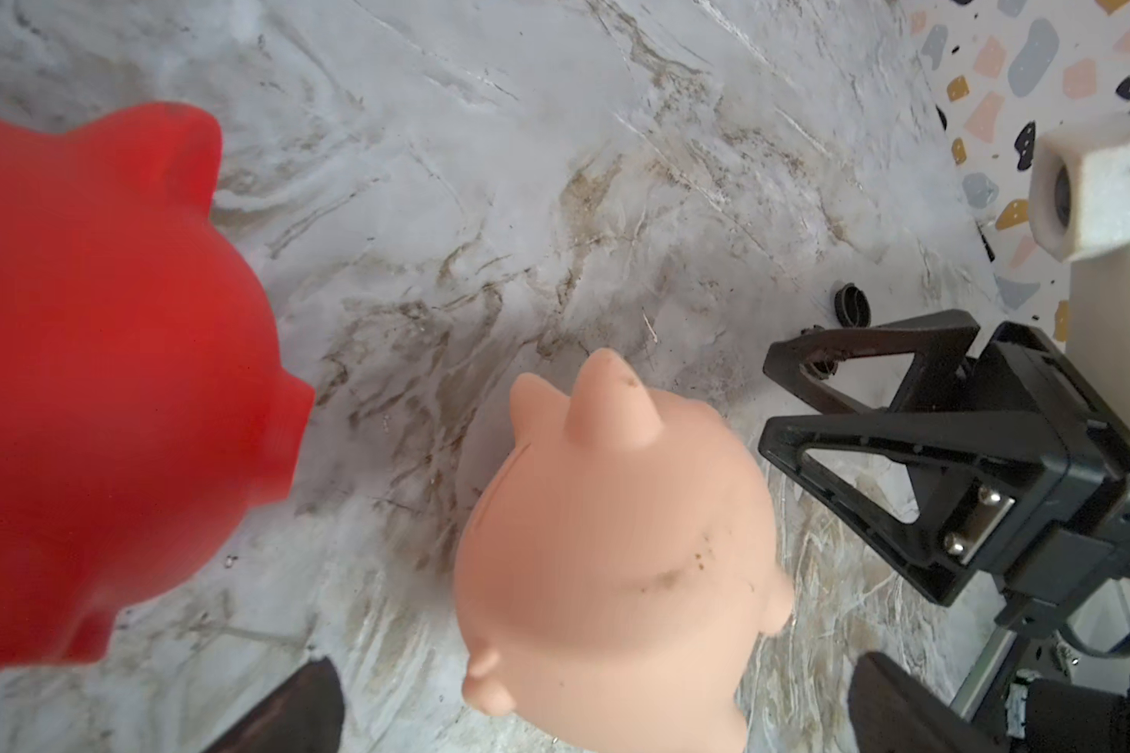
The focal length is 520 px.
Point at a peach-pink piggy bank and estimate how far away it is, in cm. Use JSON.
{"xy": [620, 581], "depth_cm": 13.0}
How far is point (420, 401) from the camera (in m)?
0.209
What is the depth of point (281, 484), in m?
0.146
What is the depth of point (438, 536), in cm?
20.3
